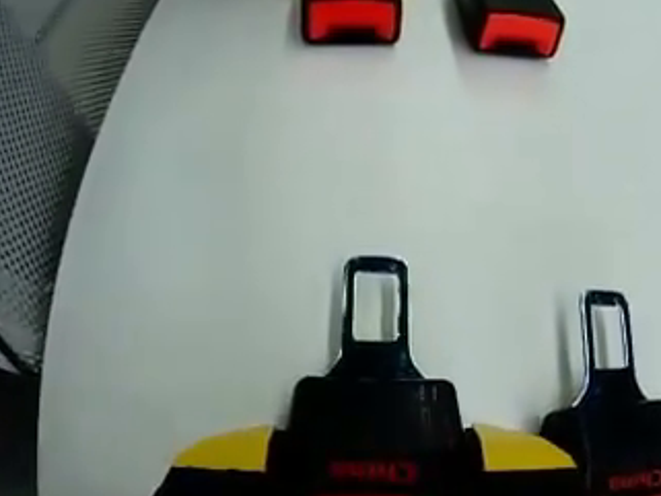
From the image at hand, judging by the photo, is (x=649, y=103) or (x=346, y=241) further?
(x=649, y=103)

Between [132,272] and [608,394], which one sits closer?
[608,394]

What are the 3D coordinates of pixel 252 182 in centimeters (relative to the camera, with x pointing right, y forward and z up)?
(-3.3, 17.8, 2.7)

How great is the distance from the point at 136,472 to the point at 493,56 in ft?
0.857

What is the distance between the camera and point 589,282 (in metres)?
0.157

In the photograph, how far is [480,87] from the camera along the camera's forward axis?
20.7 centimetres

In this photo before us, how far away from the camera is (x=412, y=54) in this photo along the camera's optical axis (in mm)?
218

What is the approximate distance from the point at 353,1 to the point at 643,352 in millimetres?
210

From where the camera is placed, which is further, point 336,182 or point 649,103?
point 649,103

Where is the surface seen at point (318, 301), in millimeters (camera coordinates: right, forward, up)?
(-4, 155, -19)

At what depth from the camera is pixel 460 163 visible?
183mm

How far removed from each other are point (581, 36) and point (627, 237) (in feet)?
0.533

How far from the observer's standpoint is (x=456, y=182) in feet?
0.587

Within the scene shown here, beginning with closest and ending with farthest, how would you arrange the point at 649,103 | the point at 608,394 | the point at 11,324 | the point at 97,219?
the point at 608,394 → the point at 11,324 → the point at 97,219 → the point at 649,103

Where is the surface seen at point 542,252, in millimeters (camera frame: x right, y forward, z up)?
(86, 164, -2)

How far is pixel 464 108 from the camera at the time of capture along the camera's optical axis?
0.199m

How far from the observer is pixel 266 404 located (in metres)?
0.138

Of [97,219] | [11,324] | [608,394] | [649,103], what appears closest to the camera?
[608,394]

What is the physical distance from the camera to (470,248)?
165mm

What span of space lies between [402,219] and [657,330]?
12.3 cm

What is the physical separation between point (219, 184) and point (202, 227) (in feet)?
0.069

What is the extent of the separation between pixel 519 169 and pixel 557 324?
73mm

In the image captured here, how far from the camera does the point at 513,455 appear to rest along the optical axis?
88mm
